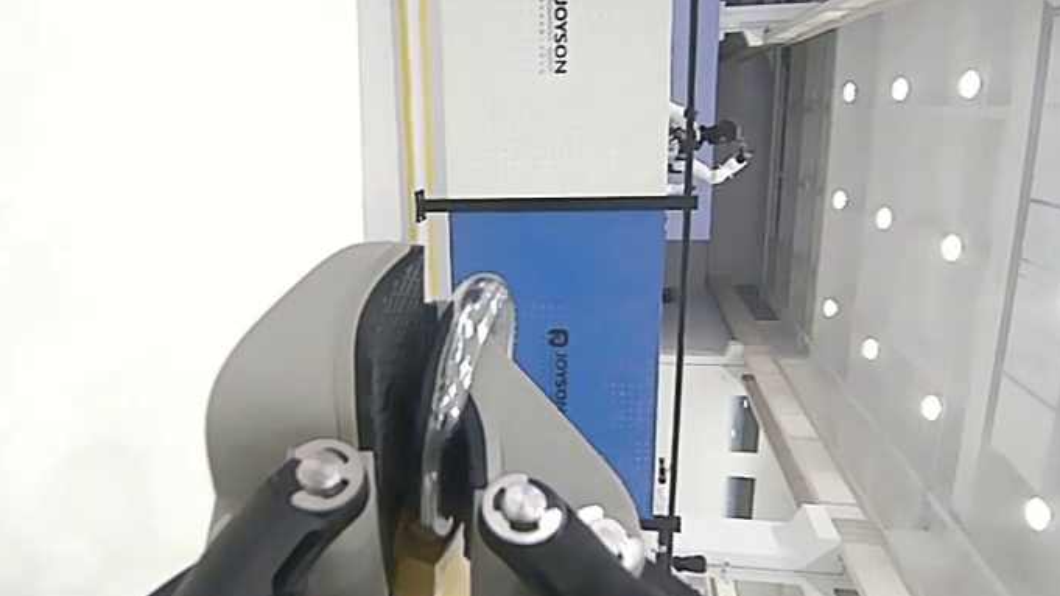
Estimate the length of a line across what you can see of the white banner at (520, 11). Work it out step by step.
Real size: about 101.1 cm
Edge pixels: (434, 13), (669, 9)
Size in pixels = sqrt((669 - 434)^2 + (13 - 9)^2) = 235 px
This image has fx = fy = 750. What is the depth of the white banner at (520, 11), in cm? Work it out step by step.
Distance from the camera = focal length * real size / size in pixels = 750 * 101.1 / 235 = 322.7 cm
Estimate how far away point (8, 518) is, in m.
0.281
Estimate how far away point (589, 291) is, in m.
3.548
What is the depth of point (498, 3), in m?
3.230
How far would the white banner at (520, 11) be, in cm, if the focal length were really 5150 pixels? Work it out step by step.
Distance from the camera = focal length * real size / size in pixels = 5150 * 101.1 / 235 = 2215.6 cm
